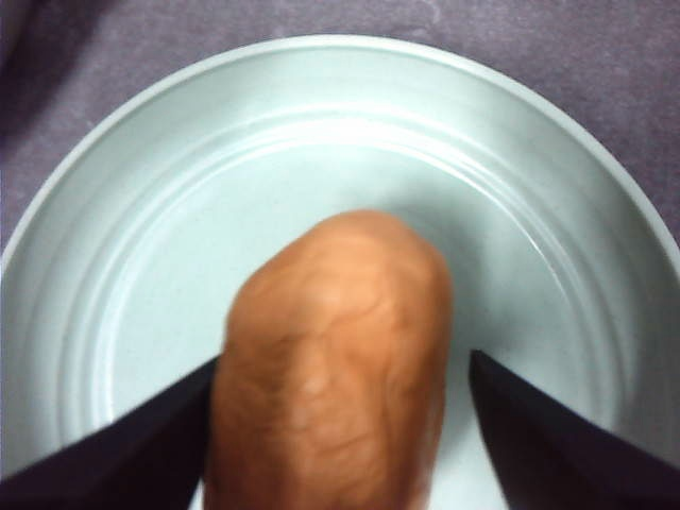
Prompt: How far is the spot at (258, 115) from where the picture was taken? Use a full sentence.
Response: The image puts the spot at (258, 115) at a depth of 15.2cm.

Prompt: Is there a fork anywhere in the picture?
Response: No, there is no fork in the picture.

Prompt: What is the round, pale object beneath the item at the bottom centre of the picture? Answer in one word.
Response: Plate

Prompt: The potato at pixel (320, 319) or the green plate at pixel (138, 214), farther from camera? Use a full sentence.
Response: Measured from the camera, the farther of the potato at pixel (320, 319) and the green plate at pixel (138, 214) is the green plate.

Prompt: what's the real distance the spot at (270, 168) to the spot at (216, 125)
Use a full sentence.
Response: A string stretched from the spot at (270, 168) to the spot at (216, 125) would measure 2.1cm.

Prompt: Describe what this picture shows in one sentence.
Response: An orange-brown, potato-like object is seen close up between two dark gripper fingers, above a pale green plate on a dark greyish surface.

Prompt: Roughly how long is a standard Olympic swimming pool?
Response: 50 metres

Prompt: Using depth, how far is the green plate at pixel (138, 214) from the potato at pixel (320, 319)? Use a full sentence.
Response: The green plate at pixel (138, 214) and the potato at pixel (320, 319) sit about 10.0cm from each other.

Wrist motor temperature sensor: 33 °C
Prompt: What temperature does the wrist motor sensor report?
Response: 33 °C

